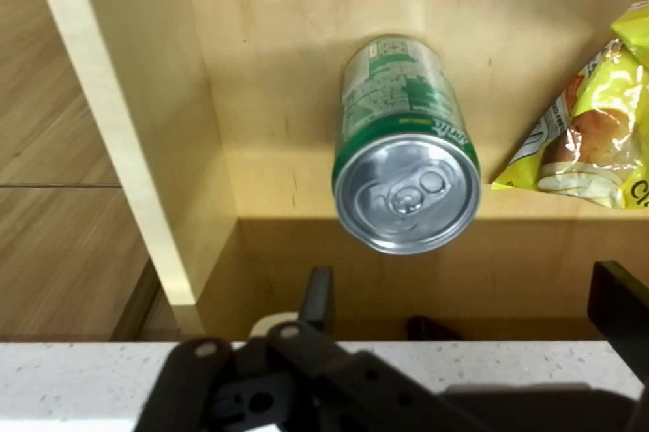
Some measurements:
Which of these two is further from the camera: the can at (404, 180), the yellow chip bag at (616, 147)?
The yellow chip bag.
Measure the width of the can at (404, 180) from the image. No need to be exact. Write numbers in words.
Five centimetres.
